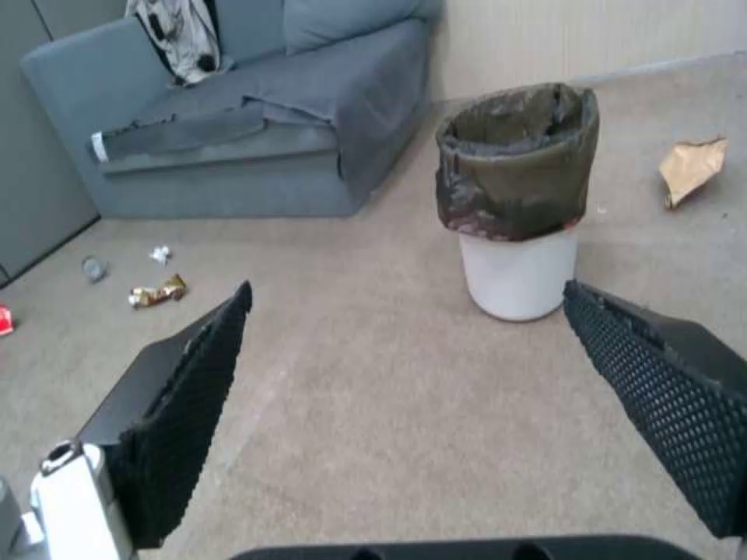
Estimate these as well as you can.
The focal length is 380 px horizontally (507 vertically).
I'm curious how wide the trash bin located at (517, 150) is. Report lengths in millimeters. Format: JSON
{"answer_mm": 229}

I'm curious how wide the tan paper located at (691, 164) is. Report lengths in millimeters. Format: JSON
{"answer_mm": 139}

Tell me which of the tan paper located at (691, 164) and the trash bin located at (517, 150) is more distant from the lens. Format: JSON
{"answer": "tan paper"}

